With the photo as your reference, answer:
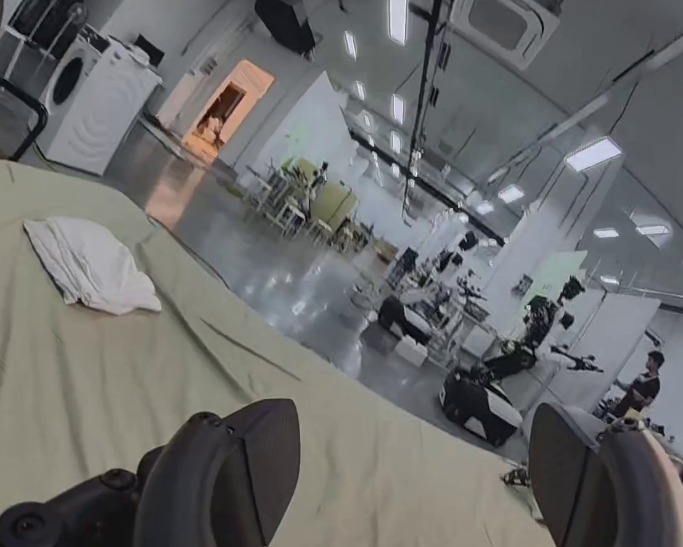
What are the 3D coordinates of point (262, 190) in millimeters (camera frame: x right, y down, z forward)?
(-1504, -1498, 6330)

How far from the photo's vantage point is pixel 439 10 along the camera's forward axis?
3472 millimetres

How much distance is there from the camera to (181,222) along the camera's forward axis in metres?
2.964

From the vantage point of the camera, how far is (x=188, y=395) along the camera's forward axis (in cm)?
50.9

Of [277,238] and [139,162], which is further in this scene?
[277,238]

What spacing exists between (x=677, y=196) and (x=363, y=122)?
6868mm

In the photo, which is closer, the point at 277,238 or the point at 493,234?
the point at 277,238

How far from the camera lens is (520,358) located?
2.508 meters

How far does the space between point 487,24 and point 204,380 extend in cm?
378.8

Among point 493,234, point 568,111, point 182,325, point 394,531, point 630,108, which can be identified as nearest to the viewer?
point 394,531

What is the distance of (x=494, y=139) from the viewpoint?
685.6 cm

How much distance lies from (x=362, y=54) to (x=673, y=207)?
7365 mm

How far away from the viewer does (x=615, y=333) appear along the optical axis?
2.419 metres

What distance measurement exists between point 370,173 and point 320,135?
1399 mm

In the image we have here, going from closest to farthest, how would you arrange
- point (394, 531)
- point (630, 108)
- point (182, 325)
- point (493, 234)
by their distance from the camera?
point (394, 531), point (182, 325), point (630, 108), point (493, 234)

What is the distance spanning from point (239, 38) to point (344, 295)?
233.89 inches

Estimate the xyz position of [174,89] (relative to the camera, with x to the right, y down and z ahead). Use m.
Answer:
(-3.506, -3.524, 5.951)

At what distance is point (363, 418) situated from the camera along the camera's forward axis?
2.608ft

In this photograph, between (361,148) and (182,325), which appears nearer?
(182,325)

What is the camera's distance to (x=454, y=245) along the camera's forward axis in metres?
4.094

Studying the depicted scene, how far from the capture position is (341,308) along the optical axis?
3.827 meters

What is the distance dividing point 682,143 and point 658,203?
2.233 metres

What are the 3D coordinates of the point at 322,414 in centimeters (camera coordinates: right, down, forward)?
(-4.9, 29.7, 71.1)
